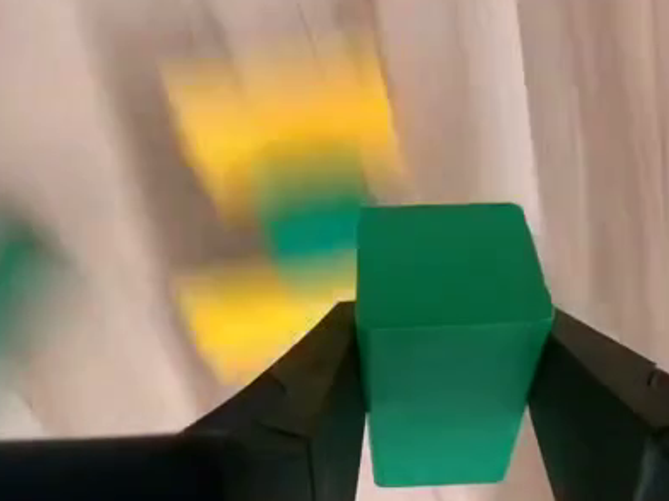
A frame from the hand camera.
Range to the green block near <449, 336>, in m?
0.081 m
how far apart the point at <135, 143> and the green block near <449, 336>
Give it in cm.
14.6 cm
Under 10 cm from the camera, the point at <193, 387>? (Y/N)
N
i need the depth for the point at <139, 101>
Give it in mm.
188 mm
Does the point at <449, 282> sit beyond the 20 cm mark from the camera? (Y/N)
N
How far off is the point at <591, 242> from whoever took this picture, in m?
0.190 m
